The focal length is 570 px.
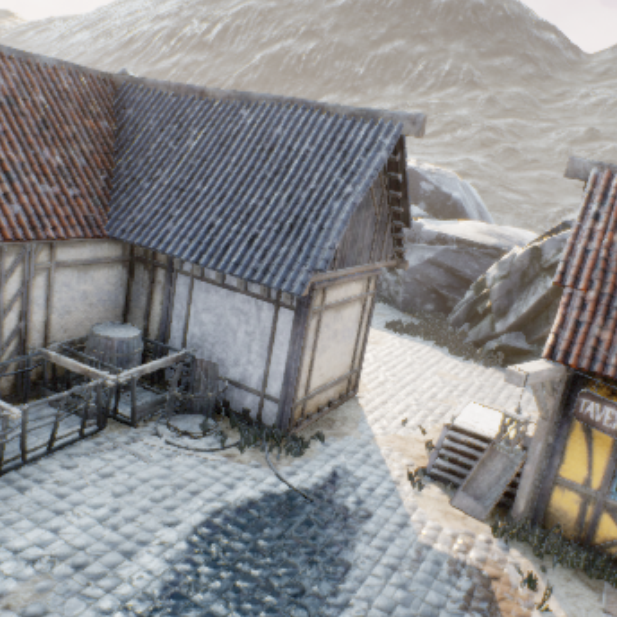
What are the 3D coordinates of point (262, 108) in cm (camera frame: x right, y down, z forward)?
(-90, -405, 1154)

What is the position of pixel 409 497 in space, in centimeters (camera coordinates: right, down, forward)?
(169, 310, 944)

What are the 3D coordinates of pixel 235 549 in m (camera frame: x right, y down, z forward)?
(-0.93, 3.13, 7.66)

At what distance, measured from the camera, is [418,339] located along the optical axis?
18297 mm

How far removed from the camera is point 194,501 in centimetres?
852

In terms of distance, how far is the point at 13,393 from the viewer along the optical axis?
10.4m

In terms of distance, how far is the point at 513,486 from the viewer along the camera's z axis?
384 inches

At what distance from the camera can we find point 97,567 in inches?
277

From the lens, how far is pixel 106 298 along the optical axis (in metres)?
11.6

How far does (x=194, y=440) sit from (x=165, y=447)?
572 mm

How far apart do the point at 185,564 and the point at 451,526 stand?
4034 millimetres

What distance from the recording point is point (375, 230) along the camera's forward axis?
11672 mm

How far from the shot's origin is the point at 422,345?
17799 mm

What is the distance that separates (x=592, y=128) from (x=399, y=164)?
239 ft

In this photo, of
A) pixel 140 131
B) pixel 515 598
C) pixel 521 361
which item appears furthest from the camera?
pixel 521 361

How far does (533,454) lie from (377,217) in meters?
5.43

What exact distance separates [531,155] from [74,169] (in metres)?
65.0

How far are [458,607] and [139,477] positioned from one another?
4.87m

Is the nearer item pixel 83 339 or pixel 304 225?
pixel 304 225

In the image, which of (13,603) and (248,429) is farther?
(248,429)

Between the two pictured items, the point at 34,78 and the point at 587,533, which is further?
the point at 34,78

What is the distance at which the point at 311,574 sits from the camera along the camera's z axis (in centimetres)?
742

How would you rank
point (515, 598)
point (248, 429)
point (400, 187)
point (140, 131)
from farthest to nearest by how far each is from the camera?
point (140, 131) → point (400, 187) → point (248, 429) → point (515, 598)
